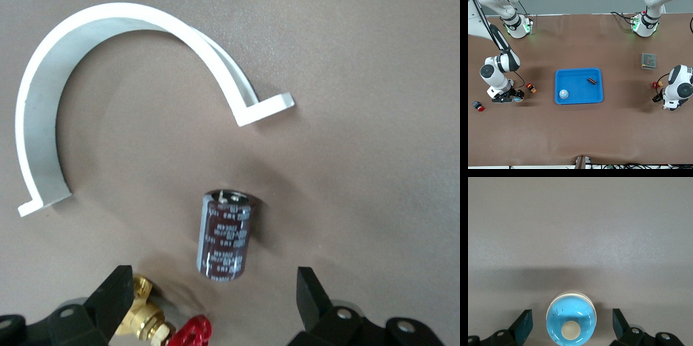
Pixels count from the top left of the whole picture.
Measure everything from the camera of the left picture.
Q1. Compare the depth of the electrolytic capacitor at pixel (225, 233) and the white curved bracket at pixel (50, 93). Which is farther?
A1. The white curved bracket.

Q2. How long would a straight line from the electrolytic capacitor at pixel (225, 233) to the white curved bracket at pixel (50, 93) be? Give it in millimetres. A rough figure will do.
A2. ~148 millimetres.

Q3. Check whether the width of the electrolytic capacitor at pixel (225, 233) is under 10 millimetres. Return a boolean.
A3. False

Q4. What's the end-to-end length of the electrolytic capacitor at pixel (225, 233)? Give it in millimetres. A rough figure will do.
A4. ~53 millimetres.

